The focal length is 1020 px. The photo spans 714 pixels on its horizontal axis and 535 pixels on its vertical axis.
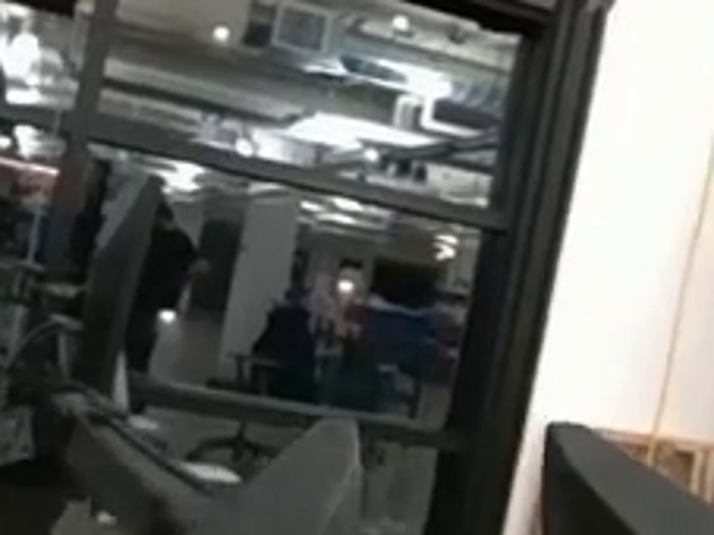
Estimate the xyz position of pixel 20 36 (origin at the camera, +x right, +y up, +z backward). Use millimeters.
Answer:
(-1123, 769, -3395)

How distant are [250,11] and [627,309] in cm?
169.5

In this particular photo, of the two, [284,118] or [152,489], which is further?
[284,118]

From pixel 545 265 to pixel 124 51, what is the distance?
2968 millimetres

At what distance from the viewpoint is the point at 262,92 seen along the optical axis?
11.976ft

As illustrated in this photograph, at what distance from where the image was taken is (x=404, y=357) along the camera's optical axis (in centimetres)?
388.3

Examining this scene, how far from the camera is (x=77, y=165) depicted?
136.30 inches

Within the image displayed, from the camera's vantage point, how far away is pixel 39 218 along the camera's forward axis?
11.280ft

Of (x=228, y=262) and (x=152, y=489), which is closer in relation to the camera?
(x=152, y=489)

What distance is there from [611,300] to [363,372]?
95.2 cm

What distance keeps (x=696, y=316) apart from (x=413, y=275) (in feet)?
3.39

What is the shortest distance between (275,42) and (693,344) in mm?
1840

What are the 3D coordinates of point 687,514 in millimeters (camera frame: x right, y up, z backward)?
(26, -20, -81)

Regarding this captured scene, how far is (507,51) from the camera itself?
3857mm

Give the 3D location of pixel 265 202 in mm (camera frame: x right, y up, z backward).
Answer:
(-332, 232, -3699)

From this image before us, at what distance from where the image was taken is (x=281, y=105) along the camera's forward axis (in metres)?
3.67

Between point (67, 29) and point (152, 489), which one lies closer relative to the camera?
point (152, 489)

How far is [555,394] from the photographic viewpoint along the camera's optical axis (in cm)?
359.0

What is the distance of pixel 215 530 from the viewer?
0.250 feet

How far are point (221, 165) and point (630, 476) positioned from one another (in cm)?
359.5

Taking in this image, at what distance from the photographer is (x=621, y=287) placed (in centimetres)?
357.8
